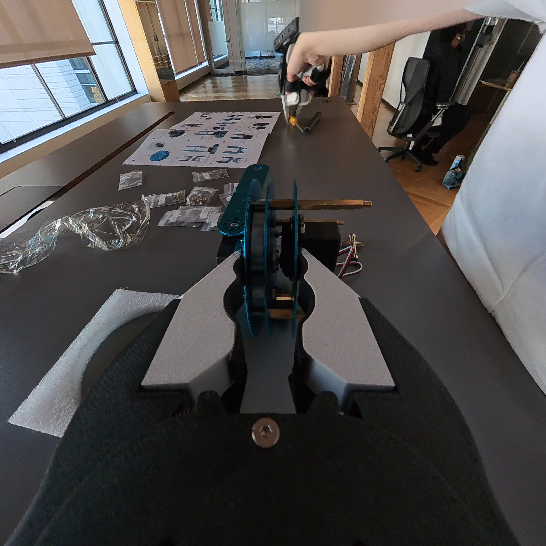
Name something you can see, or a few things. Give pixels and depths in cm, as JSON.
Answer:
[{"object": "blue disc assembly", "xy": [267, 251], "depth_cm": 12.9}, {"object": "screwdriver", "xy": [292, 120], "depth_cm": 61.7}]

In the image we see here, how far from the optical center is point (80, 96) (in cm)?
393.3

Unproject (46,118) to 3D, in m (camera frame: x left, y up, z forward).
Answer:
(3.371, 2.293, 3.405)

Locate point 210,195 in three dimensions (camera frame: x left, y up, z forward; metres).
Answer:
(0.102, 0.127, 0.373)

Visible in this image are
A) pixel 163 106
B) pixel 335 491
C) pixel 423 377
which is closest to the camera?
pixel 335 491

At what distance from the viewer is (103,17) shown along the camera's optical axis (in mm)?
4286

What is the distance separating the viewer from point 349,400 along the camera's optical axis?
0.207ft

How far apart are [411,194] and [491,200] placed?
2.71m

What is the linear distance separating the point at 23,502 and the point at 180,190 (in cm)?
38.1

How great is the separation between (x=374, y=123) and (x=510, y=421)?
119.56 inches

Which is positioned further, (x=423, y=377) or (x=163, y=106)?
(x=163, y=106)

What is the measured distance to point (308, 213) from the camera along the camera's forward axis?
0.33 meters

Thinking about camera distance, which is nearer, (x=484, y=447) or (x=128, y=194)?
(x=484, y=447)

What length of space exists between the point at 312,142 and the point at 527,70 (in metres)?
0.38

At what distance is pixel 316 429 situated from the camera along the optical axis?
51mm

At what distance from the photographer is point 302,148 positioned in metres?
0.51

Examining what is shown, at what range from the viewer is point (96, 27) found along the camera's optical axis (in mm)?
4151

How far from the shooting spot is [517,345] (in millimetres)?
184
